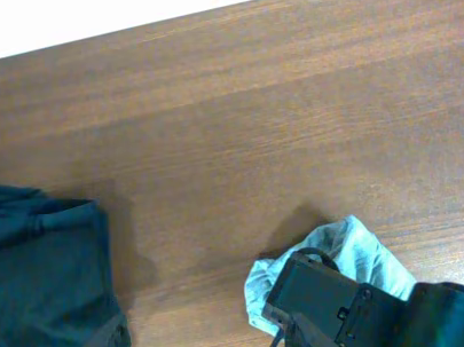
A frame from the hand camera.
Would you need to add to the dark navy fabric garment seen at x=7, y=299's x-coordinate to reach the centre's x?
yes
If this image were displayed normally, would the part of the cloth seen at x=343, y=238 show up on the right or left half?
right
